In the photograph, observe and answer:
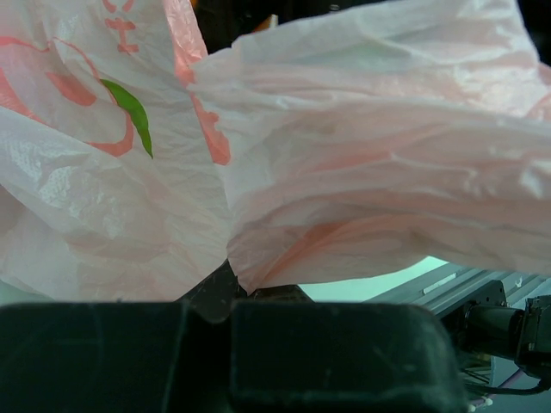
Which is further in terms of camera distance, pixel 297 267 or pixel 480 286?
pixel 480 286

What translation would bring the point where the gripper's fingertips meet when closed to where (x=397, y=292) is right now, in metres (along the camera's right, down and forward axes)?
(0.153, 0.083, 0.248)

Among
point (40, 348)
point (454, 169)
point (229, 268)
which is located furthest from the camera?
point (229, 268)

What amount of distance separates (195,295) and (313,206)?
0.038 meters

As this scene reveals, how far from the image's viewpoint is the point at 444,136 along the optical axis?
0.082m

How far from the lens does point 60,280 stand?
20.3 centimetres

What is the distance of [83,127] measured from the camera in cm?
22.2

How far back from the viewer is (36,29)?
0.203 m

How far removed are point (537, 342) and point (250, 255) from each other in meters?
0.412

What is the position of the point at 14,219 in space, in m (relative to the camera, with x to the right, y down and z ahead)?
(-0.155, 0.007, 0.198)

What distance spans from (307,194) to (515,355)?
438 millimetres

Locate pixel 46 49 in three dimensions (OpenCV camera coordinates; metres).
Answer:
(-0.140, -0.099, 0.206)

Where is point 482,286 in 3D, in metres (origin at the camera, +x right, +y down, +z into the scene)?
(0.306, 0.113, 0.486)

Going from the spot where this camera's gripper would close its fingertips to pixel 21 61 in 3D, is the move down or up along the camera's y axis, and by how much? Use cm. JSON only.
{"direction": "up", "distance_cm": 10.9}

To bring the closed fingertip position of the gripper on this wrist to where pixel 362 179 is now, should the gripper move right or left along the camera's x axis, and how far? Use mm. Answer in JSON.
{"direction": "right", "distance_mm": 28}

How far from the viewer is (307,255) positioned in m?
0.100

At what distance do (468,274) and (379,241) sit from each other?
467mm

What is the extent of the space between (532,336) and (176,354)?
458mm

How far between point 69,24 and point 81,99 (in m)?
0.045

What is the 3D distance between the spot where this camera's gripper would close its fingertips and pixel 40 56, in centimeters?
18.9

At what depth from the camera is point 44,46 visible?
0.205 m

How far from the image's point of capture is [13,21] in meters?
0.206

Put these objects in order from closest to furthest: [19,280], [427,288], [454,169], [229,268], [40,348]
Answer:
[40,348]
[454,169]
[229,268]
[19,280]
[427,288]

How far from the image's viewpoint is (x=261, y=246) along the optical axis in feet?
0.318

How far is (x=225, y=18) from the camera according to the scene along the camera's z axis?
0.200 metres

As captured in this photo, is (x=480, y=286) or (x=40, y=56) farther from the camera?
(x=480, y=286)
